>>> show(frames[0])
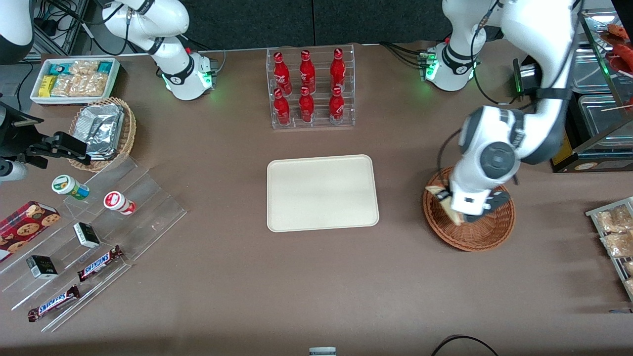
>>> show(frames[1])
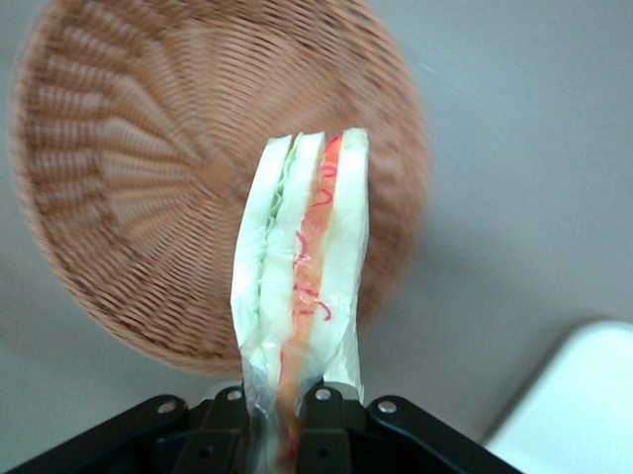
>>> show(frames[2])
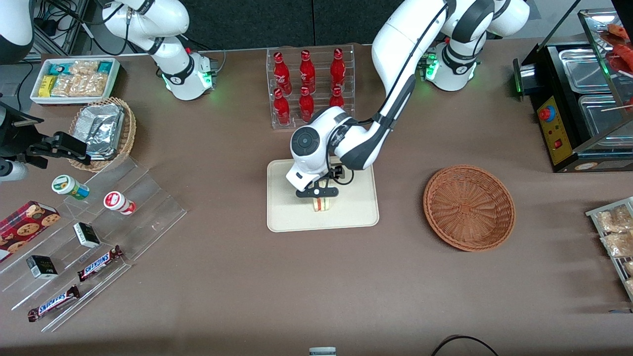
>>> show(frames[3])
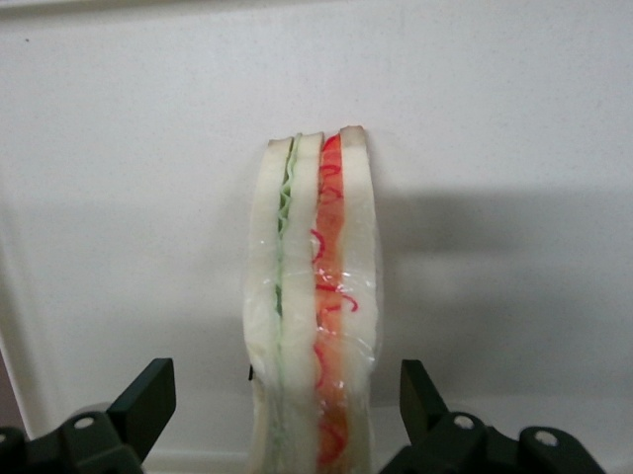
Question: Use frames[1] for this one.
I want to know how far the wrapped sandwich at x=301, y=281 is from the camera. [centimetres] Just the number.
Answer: 13.5

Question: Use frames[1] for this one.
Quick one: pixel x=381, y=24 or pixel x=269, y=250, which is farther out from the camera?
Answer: pixel x=381, y=24

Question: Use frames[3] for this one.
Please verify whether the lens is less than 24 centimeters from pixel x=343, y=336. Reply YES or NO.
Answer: YES

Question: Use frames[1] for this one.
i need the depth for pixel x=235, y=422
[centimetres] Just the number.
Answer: 10.3

